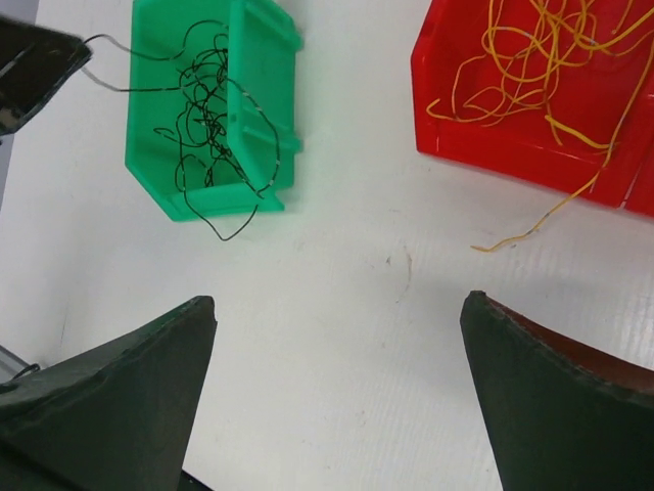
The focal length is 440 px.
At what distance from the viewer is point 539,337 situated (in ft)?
0.323

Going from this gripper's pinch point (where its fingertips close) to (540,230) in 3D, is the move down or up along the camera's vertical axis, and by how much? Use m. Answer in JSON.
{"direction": "up", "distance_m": 0.028}

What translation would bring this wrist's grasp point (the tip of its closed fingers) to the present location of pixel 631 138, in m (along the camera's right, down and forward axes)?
(0.135, -0.068, 0.046)

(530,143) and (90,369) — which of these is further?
(530,143)

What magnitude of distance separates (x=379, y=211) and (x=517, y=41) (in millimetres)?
142

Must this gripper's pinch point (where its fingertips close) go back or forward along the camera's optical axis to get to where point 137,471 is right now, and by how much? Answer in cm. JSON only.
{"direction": "back", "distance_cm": 5.6}

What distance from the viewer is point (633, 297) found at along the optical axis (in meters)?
0.240

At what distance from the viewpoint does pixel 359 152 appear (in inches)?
13.39

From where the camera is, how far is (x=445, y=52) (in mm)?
245

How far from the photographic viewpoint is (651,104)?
0.595 ft

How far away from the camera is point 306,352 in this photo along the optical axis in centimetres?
35.0

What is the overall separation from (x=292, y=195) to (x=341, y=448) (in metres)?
0.201

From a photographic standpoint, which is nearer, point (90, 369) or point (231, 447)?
point (90, 369)

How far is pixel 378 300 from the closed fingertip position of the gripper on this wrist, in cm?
17.6

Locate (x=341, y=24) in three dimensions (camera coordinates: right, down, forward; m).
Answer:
(0.012, -0.180, 0.359)

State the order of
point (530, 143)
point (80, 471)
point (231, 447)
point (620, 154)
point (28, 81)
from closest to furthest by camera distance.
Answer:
point (80, 471) → point (620, 154) → point (530, 143) → point (28, 81) → point (231, 447)

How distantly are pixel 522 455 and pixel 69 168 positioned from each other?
0.598 metres

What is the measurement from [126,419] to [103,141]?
50.7 centimetres

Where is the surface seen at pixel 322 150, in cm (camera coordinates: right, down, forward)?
(-0.3, -7.6, 35.9)

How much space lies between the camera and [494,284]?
28.0 cm

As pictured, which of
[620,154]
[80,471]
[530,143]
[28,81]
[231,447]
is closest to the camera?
[80,471]

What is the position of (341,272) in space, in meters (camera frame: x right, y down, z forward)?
(0.012, 0.021, 0.339)

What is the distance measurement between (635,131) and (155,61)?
35.5 centimetres

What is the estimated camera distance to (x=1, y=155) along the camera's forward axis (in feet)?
2.140

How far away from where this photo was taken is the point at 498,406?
0.115 m

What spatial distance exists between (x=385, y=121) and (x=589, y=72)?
0.135m

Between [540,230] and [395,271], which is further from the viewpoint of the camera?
[395,271]
